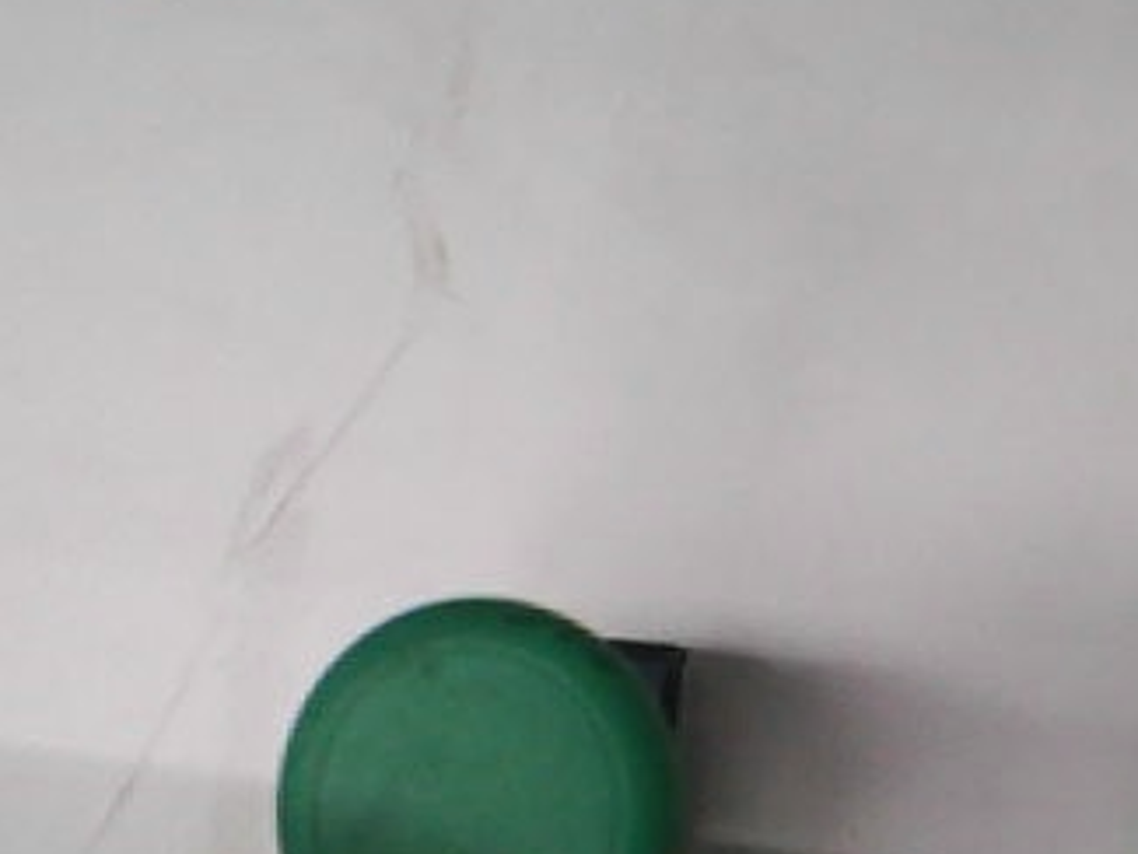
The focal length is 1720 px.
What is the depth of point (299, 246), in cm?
25.7
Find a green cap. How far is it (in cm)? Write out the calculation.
Location: (477, 771)
Edges: (283, 789), (674, 822)
Size in the image = √((674 − 283)² + (822 − 789)²) = 392 px
Physical size ≈ 3.8 cm
Depth = focal length × physical size / size in the image = 1720 × 3.8 / 392 = 16.7 cm
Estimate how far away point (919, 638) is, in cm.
23.3
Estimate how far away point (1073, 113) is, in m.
0.243
